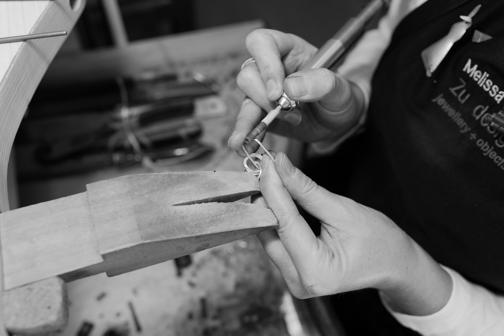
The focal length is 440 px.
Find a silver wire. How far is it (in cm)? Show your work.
Pixel: (255, 159)
Edges: (251, 173), (260, 142)
Span in pixels = √((260 − 251)² + (173 − 142)²) = 32 px
Real span ≈ 2.2 cm
Depth = focal length × real span / span in pixels = 440 × 2.2 / 32 = 30.3 cm
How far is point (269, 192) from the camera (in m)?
0.273
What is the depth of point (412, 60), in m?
0.336
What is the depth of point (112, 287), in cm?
38.6
